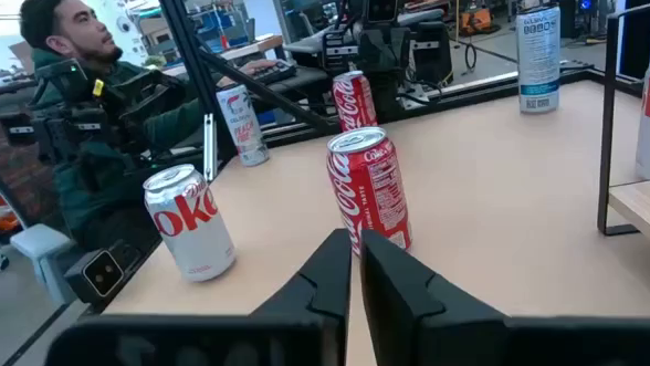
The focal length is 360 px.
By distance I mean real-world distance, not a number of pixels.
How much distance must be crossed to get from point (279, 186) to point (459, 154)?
0.839 feet

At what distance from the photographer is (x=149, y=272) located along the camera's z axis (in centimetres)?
41.5

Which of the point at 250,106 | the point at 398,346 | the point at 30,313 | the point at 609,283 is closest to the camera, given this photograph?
the point at 398,346

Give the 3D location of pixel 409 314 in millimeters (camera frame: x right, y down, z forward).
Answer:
(14, 22, 61)

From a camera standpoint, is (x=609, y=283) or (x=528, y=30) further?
(x=528, y=30)

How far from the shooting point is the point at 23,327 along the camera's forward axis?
160.3 cm

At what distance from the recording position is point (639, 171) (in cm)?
36.0

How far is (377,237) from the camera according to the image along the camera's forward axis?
0.097 meters

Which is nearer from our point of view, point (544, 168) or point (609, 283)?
point (609, 283)

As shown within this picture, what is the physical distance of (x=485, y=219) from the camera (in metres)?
0.352

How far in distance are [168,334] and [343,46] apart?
0.570 metres

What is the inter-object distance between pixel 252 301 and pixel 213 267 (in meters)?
0.071

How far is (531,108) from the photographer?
552 millimetres

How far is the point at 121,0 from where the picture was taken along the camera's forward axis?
122.82 inches

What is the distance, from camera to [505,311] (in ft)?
0.845

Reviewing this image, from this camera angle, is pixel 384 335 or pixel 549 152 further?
pixel 549 152

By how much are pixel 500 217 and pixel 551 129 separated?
0.209 meters

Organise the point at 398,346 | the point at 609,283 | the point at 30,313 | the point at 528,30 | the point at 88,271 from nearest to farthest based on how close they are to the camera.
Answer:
the point at 398,346 < the point at 609,283 < the point at 88,271 < the point at 528,30 < the point at 30,313

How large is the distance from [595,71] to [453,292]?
708 mm

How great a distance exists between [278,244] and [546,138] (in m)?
0.364

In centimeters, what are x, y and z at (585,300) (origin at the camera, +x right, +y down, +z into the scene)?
(18.2, 8.2, 25.0)

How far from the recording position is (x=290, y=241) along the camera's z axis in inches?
15.74

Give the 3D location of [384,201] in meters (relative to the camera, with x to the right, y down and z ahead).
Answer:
(0.050, 0.016, 0.307)
